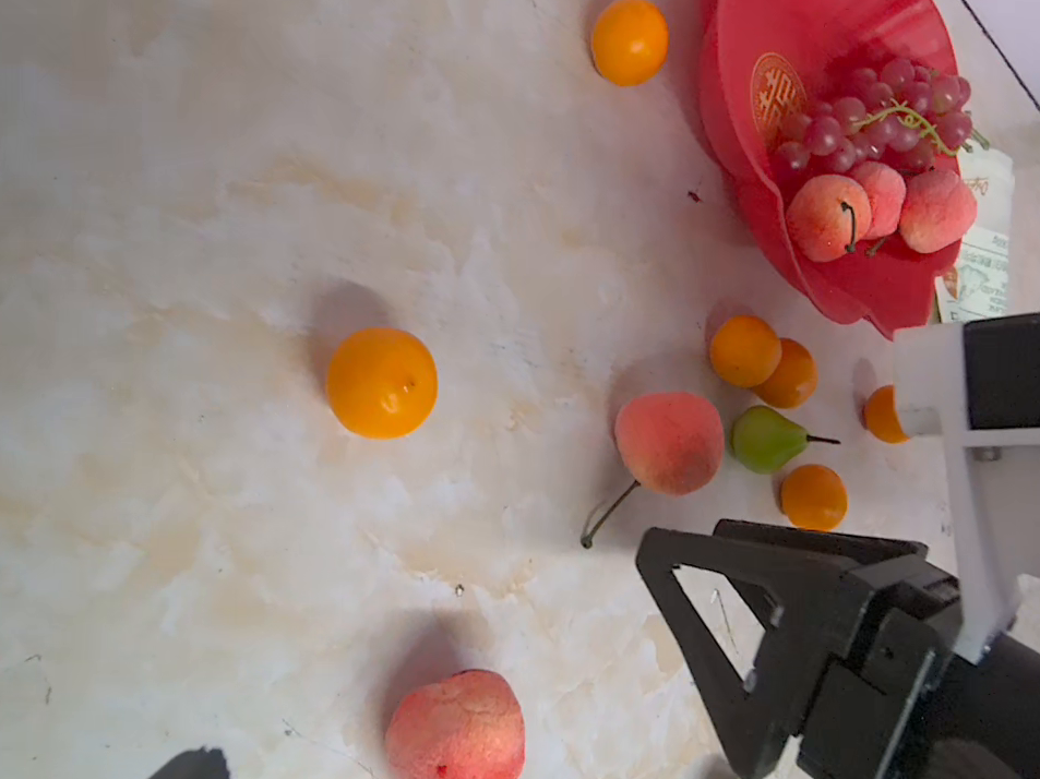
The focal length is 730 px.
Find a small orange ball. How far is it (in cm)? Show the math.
Pixel: (382, 372)
Edge pixels: (326, 384), (438, 384)
Size in pixels = 438 − 326 = 112 px
True size ≈ 3.2 cm
Distance from the camera = focal length × true size ÷ size in pixels = 730 × 3.2 ÷ 112 = 20.9 cm
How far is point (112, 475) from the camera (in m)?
0.189
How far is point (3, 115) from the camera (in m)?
0.179
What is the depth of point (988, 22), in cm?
69.5
